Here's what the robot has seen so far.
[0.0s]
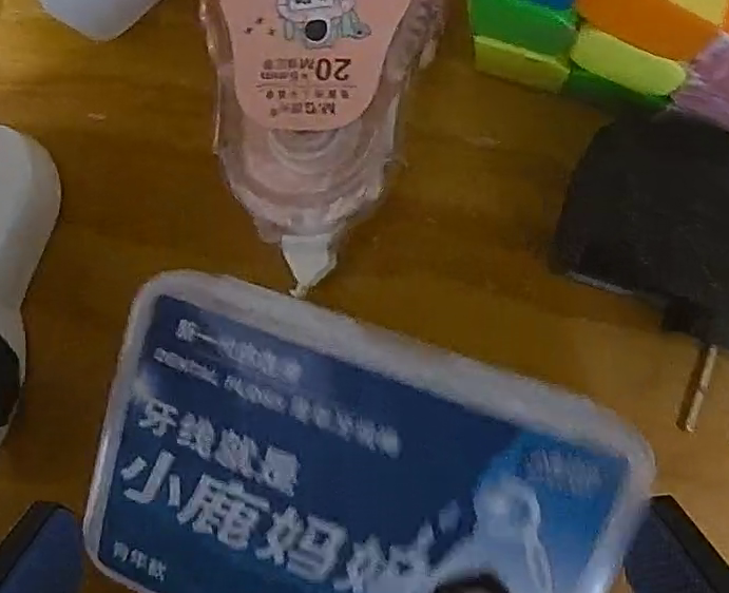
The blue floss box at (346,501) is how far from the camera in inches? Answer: 3.7
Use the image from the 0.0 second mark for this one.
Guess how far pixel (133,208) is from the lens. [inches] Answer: 5.2
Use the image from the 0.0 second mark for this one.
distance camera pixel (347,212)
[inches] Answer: 4.5
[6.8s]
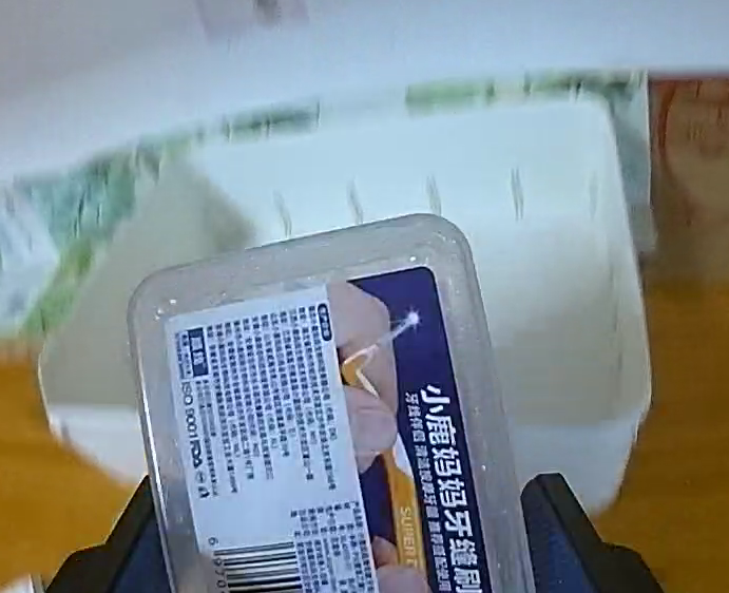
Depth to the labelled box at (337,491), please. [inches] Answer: 3.6
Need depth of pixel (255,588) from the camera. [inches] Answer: 3.5
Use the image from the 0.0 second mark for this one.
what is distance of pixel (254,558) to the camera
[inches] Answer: 3.8
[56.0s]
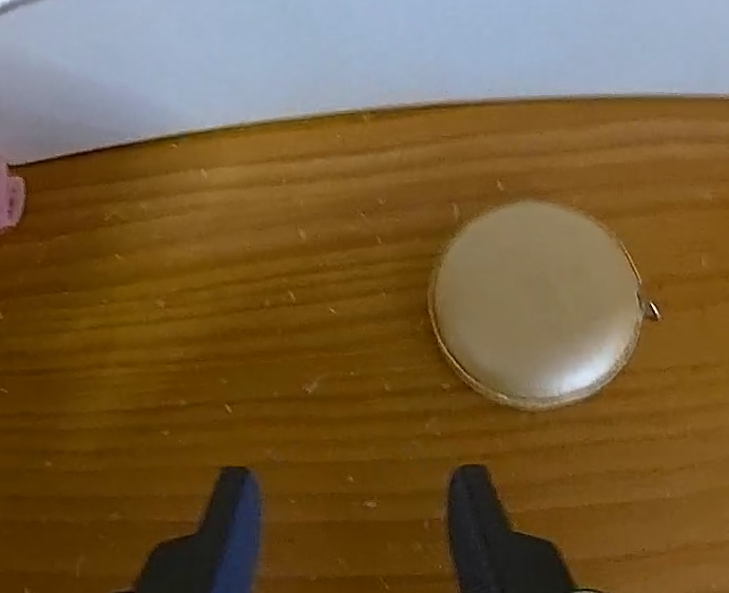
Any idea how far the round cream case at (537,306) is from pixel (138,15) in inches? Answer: 4.9
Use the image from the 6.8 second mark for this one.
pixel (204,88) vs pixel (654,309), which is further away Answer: pixel (204,88)
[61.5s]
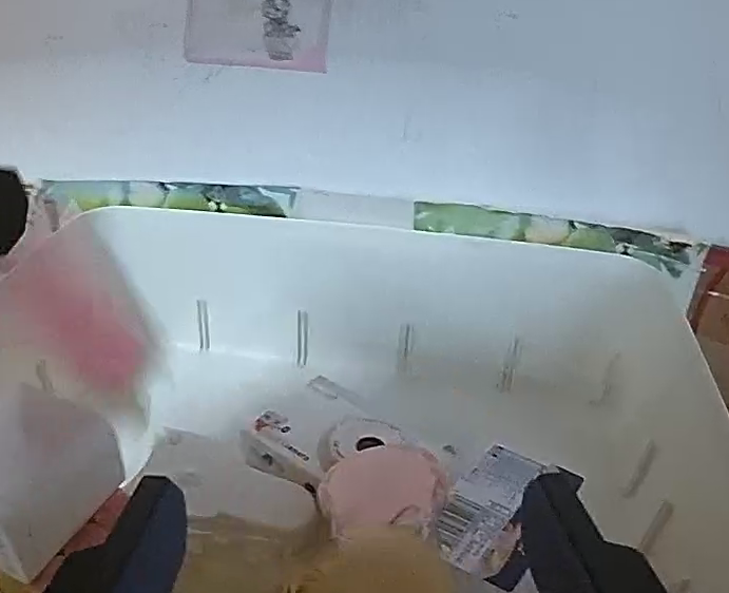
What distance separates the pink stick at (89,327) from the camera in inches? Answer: 13.4
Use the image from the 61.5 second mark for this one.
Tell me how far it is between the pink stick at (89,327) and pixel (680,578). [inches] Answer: 12.5
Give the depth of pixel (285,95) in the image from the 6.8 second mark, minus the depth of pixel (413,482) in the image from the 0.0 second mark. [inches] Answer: 13.1
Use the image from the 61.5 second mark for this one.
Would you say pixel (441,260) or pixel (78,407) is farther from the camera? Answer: pixel (441,260)
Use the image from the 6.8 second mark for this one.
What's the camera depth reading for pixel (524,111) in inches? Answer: 15.2
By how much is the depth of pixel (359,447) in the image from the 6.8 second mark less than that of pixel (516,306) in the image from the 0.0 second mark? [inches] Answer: 1.2
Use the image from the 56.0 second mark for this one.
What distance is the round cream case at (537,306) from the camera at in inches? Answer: 6.1
